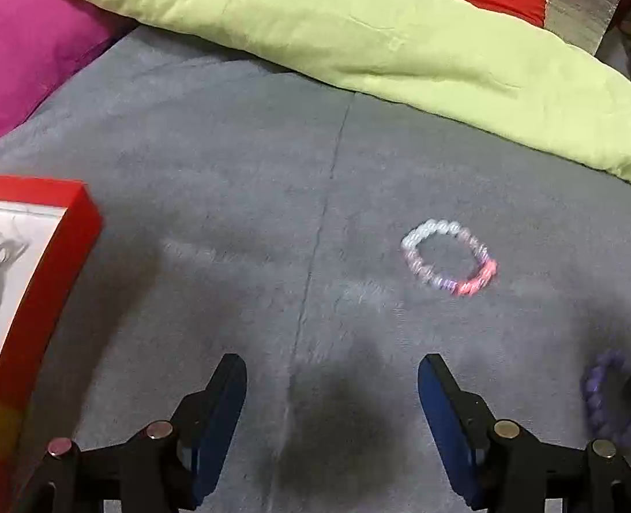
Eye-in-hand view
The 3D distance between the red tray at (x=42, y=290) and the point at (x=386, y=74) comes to 31 cm.
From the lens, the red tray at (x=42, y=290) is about 12 cm away.
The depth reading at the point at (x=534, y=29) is 31 cm.
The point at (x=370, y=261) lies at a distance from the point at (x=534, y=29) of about 39 cm.
